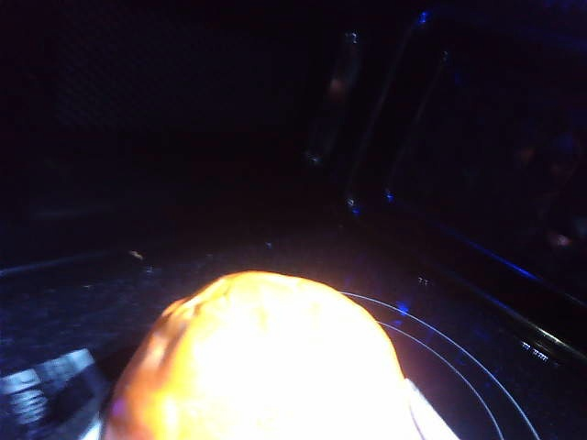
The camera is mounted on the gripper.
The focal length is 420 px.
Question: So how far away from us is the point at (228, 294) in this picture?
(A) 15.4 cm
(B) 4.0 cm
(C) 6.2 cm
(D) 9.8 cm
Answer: (D)

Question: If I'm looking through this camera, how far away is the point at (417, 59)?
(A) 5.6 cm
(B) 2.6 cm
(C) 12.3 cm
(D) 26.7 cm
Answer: (D)

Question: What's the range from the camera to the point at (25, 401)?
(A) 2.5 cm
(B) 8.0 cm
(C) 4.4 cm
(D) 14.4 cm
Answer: (D)

